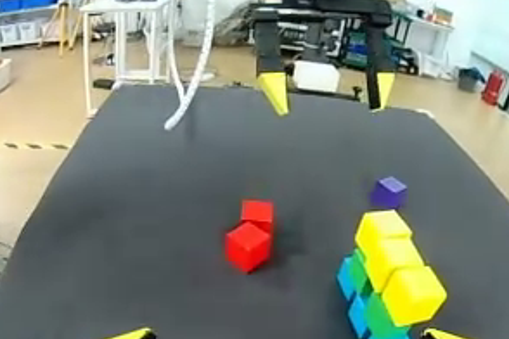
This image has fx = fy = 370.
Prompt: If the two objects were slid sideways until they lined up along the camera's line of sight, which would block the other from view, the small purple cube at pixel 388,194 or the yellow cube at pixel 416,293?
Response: the yellow cube

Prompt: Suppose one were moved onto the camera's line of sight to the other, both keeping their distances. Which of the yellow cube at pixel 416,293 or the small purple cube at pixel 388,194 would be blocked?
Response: the small purple cube

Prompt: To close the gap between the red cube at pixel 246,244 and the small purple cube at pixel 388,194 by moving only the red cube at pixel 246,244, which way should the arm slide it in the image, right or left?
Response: right

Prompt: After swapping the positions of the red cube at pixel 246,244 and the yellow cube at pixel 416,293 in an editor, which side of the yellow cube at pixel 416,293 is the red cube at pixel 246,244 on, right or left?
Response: right

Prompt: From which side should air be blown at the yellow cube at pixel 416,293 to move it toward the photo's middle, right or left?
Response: right

